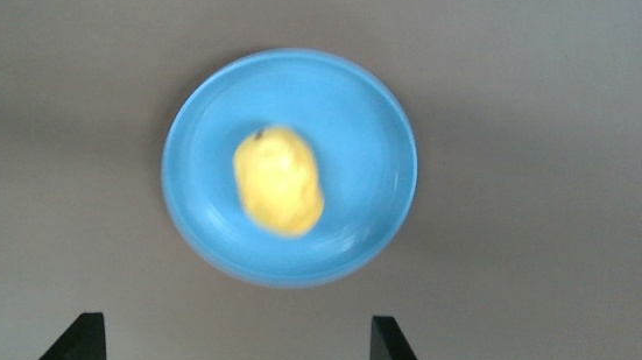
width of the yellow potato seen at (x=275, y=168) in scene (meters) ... 0.060
